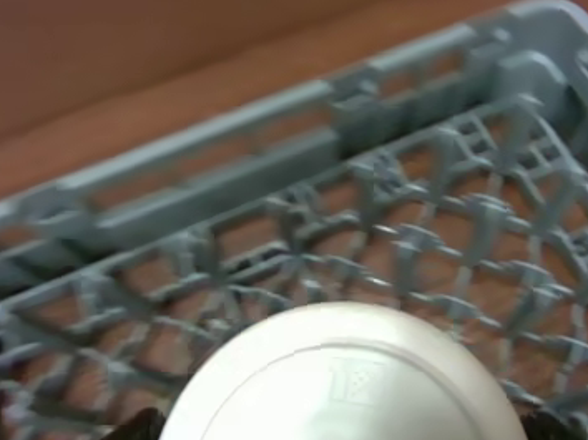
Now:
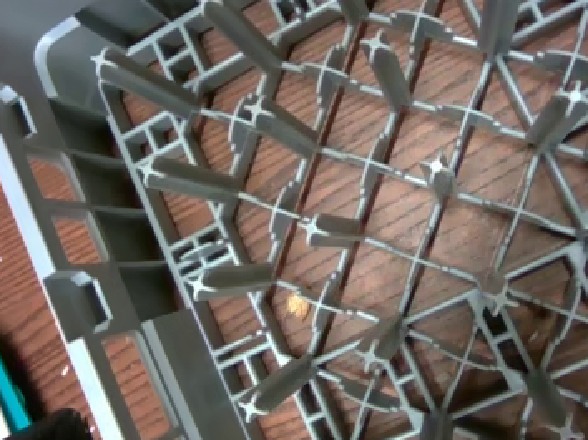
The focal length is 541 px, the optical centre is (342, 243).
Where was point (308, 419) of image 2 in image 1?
out of view
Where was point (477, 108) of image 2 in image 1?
hidden
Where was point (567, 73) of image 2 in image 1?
hidden
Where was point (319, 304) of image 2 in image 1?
out of view
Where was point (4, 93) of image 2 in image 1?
out of view
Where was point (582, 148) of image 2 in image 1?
hidden
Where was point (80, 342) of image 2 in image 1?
out of view
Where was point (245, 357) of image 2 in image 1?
out of view
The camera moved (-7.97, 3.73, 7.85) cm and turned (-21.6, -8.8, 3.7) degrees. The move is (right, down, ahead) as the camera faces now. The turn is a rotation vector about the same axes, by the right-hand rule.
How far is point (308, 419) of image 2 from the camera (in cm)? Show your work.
Match in image 1: out of view, so can't triangulate
Depth ~ 28.2 cm
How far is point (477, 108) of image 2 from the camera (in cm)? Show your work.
Match in image 1: hidden, so can't triangulate
Depth ~ 27.8 cm
